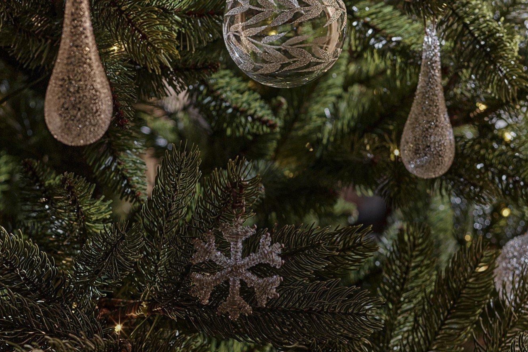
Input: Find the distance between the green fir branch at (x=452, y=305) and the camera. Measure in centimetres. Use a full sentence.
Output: The green fir branch at (x=452, y=305) sits 75.0cm from the camera.
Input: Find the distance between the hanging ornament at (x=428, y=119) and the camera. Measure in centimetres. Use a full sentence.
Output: The hanging ornament at (x=428, y=119) sits 78.1cm from the camera.
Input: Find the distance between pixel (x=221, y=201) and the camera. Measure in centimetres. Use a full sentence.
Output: Pixel (x=221, y=201) sits 65.0cm from the camera.
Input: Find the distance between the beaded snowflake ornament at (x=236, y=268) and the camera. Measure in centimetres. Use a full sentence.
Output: The beaded snowflake ornament at (x=236, y=268) sits 65.1cm from the camera.
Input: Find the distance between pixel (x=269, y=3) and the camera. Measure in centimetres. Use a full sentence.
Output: Pixel (x=269, y=3) sits 68.3cm from the camera.
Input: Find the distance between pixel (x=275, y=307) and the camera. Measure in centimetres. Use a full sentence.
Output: Pixel (x=275, y=307) sits 64.8cm from the camera.
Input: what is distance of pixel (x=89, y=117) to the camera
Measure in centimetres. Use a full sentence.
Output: In this image, the depth of pixel (x=89, y=117) is roughly 60.0cm.
